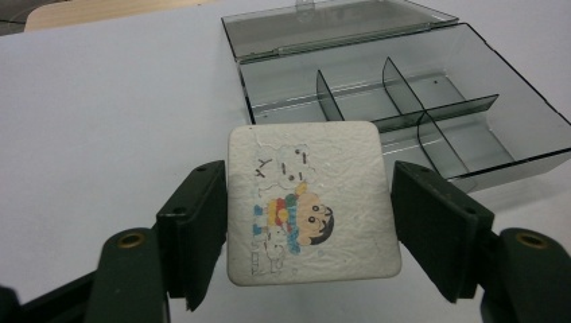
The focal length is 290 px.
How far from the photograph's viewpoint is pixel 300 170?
0.301 feet

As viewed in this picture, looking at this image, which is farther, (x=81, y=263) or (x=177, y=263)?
(x=81, y=263)

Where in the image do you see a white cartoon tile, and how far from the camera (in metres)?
(313, 202), 0.089 metres

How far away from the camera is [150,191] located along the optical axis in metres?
0.196

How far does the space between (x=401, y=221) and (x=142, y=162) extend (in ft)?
0.601

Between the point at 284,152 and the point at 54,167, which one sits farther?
the point at 54,167

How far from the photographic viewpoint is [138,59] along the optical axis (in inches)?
10.63

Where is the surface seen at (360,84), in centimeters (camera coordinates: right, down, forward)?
(6.5, -6.6, 24.8)

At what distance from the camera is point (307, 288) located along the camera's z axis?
0.165 meters

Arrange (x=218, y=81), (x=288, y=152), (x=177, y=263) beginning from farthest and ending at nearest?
(x=218, y=81) > (x=288, y=152) > (x=177, y=263)

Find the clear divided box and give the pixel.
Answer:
(404, 101)

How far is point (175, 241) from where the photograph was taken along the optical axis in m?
0.067

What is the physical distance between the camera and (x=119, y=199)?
192 millimetres

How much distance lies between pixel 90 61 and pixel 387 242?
302mm

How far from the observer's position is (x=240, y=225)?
87 millimetres

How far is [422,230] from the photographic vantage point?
0.081 m

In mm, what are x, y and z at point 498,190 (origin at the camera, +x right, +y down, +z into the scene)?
(150, 21, 201)

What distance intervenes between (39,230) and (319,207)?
0.623ft

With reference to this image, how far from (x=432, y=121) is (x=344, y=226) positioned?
0.147 metres
